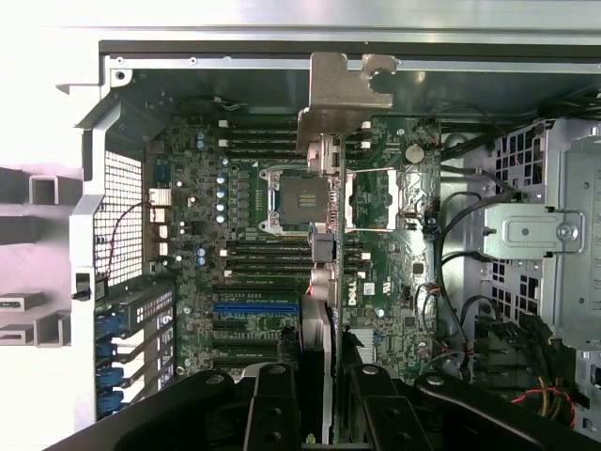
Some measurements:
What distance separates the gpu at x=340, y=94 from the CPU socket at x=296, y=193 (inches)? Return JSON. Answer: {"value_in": 11.2}
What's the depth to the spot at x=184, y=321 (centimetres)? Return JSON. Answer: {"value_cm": 40.6}
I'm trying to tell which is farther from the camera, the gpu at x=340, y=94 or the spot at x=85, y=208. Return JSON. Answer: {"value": "spot at x=85, y=208"}
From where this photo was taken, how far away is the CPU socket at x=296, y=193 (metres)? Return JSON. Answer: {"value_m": 0.396}
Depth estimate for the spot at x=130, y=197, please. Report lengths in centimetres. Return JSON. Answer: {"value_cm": 33.6}
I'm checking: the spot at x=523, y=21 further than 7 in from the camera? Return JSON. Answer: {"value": true}
